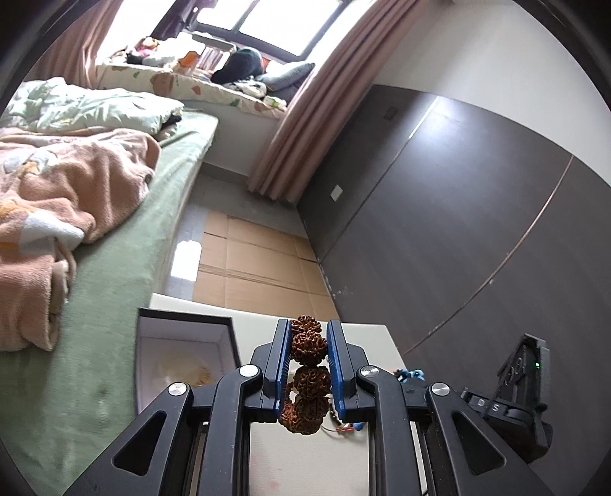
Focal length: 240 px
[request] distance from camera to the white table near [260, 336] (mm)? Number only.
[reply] 312
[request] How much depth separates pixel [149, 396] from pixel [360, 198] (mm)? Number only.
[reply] 1030
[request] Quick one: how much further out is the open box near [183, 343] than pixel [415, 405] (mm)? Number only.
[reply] 173
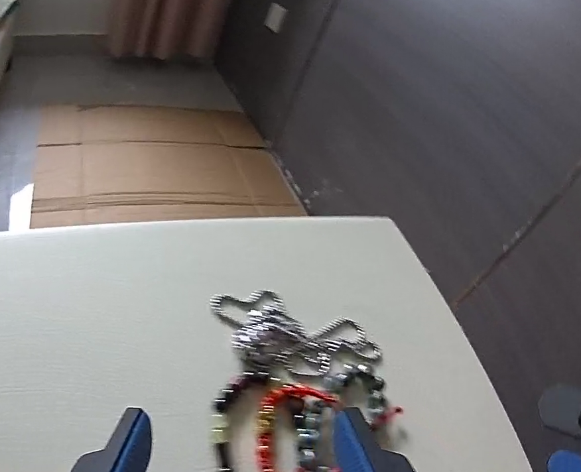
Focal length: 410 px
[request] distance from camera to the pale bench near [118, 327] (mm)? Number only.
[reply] 189
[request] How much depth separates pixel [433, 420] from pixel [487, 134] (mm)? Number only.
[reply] 404
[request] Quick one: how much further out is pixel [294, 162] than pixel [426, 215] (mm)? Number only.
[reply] 391
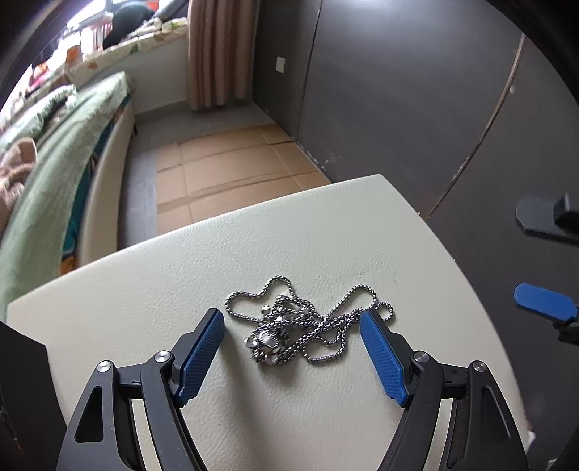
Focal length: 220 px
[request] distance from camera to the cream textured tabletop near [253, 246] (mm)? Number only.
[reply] 149
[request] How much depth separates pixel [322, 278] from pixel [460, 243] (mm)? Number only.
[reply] 298
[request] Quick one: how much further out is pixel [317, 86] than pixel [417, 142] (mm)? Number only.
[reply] 243
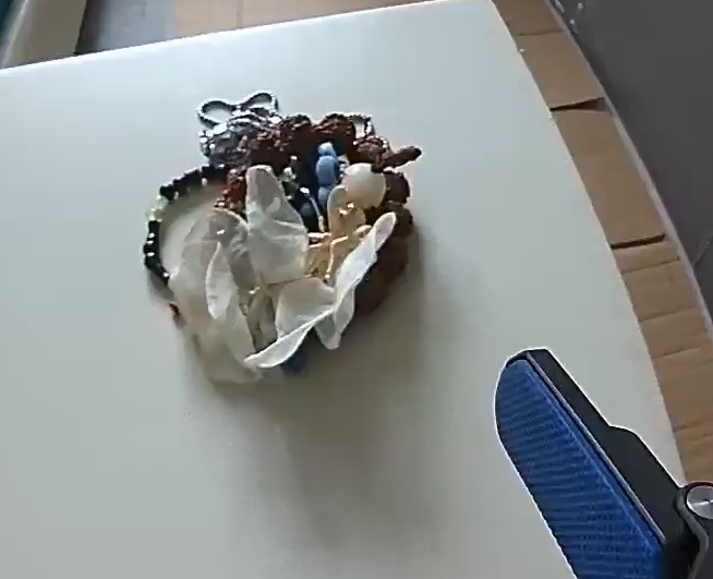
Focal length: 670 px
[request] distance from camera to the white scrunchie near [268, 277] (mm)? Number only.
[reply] 247
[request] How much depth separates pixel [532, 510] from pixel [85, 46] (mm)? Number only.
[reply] 844
